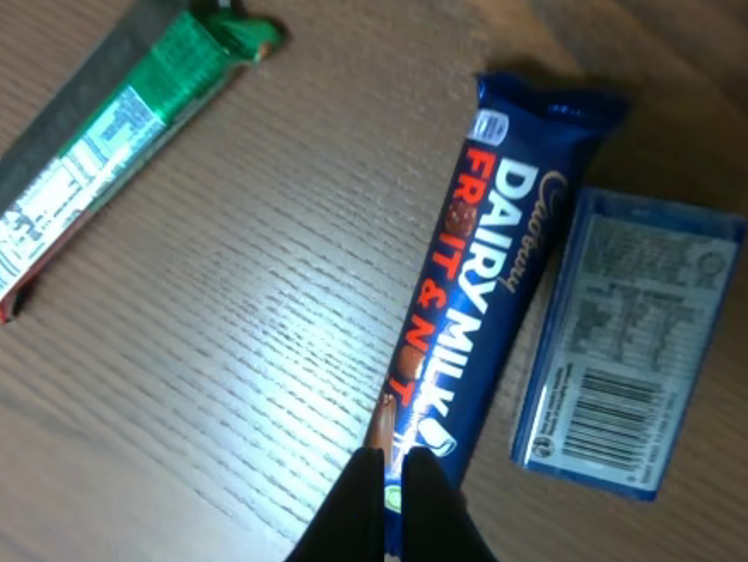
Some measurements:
Query: What's the small blue packet at pixel <651, 250>'s width? (Unit: metres) Leave out the unit.
Result: 0.039
Query: Tell me the actual length of the small blue packet at pixel <651, 250>. (Unit: metres) Leave out the unit.
Result: 0.075
Query: How far is the small blue packet at pixel <651, 250> from me, looking through this camera? (Unit: metres) Leave out the unit.
Result: 0.132
